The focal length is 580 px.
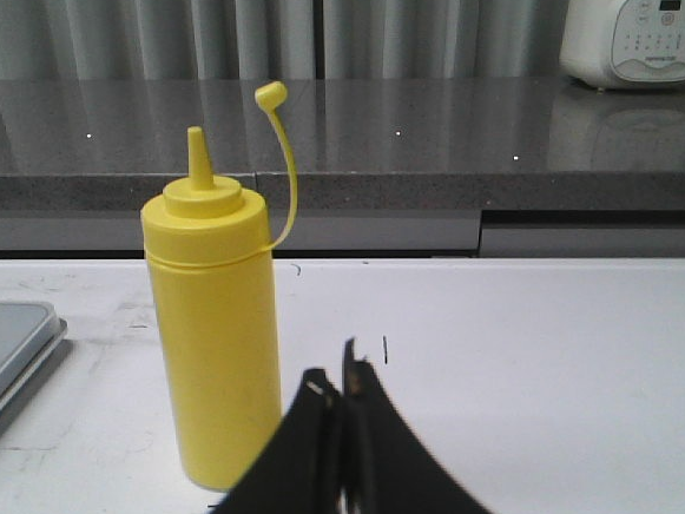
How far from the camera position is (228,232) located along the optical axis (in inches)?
10.58

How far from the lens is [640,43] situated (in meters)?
0.867

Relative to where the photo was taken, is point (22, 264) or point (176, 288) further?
point (22, 264)

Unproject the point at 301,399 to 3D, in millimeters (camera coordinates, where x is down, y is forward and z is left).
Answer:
(24, 97, 7)

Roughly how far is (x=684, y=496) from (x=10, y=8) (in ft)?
4.194

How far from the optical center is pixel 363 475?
3.01 inches

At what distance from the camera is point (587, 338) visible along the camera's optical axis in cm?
47.0

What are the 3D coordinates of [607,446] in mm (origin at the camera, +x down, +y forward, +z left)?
(116, 363, -162)

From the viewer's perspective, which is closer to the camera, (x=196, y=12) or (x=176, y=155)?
(x=176, y=155)

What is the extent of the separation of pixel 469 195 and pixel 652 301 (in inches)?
7.28

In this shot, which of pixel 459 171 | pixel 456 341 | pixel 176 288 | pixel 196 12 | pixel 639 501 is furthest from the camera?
pixel 196 12

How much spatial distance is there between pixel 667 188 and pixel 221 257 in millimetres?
470

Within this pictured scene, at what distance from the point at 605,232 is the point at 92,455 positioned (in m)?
0.501

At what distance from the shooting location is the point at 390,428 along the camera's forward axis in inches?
3.43

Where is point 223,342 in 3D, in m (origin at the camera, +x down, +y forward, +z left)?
(0.043, 0.288, 0.059)

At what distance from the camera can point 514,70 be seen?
1122mm

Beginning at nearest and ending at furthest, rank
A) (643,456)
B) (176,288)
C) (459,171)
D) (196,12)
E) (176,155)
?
(176,288)
(643,456)
(459,171)
(176,155)
(196,12)

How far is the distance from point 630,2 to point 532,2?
0.798ft

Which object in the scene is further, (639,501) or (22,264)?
(22,264)

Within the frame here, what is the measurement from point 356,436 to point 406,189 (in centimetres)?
49.7

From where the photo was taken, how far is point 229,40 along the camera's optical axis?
113.8cm

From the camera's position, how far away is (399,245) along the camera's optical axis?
2.006 feet

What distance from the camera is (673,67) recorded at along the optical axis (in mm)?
878
